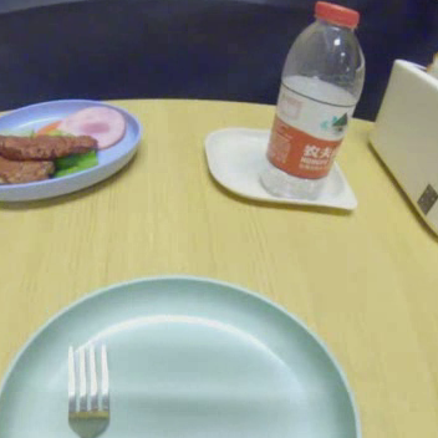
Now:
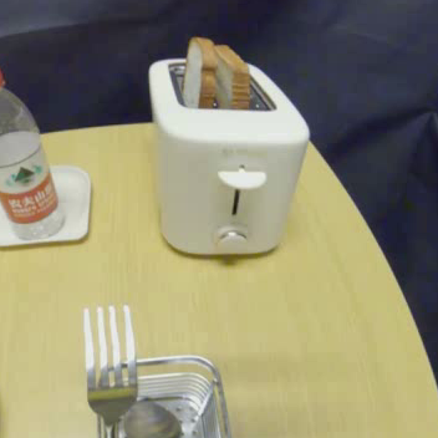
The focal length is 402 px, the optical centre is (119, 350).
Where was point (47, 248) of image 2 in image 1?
[313, 213]
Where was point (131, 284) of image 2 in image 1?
[416, 268]
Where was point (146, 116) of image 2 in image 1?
hidden
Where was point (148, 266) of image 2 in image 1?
[423, 253]
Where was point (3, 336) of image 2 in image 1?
[307, 308]
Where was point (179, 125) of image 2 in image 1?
out of view
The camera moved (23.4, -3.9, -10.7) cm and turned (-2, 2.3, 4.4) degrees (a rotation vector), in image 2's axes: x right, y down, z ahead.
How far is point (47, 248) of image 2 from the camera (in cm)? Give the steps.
Match in image 1: (313, 213)
Lens distortion: too large to triangulate
Depth by eye ≈ 42.3 cm
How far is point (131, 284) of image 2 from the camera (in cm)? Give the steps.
Match in image 1: (416, 268)
Lens distortion: too large to triangulate
Depth by eye ≈ 39.0 cm
